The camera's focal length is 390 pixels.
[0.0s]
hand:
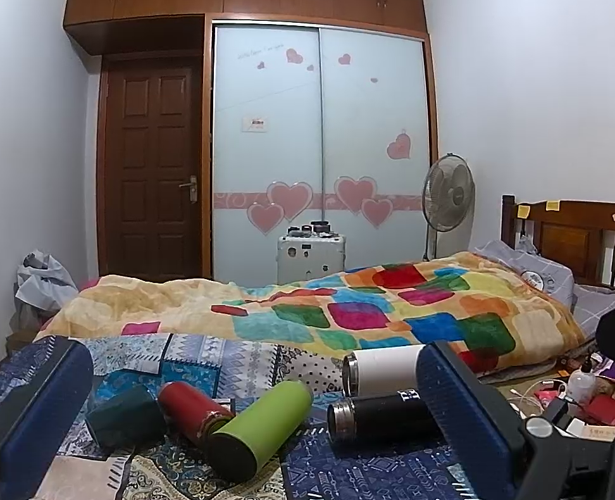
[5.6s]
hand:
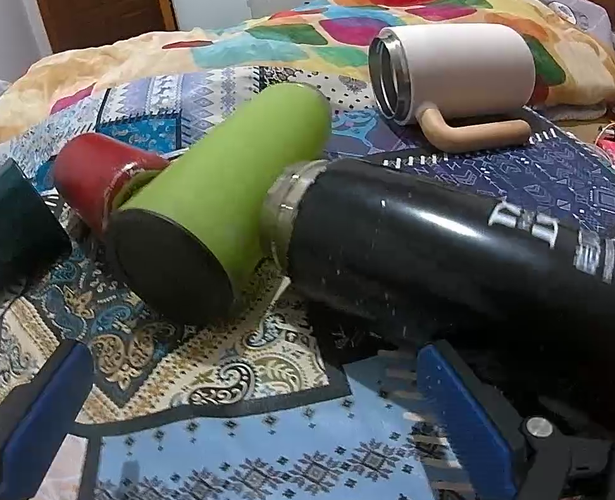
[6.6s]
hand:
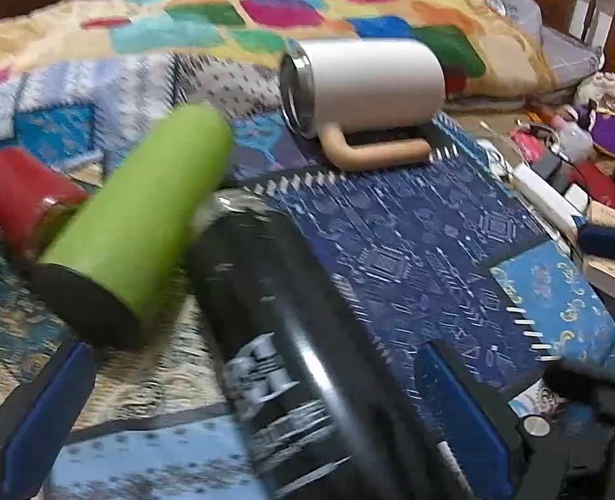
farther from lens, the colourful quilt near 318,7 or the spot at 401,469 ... The colourful quilt near 318,7.
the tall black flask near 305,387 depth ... 12cm.
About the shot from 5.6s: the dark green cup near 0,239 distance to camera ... 18cm.
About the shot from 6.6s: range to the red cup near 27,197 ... 19cm.
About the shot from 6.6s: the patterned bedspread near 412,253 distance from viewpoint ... 25cm.
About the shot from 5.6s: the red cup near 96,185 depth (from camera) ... 19cm.
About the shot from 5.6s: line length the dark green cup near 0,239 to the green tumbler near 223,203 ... 15cm.
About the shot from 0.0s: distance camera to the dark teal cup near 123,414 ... 39cm.
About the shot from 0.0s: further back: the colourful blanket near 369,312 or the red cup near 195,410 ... The colourful blanket.
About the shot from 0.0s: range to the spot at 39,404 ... 7cm.
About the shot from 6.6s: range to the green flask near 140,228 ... 18cm.
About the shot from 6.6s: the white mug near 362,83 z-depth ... 29cm.
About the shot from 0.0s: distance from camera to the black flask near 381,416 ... 43cm.
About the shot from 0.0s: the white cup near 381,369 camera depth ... 53cm.
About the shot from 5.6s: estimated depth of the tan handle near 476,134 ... 26cm.
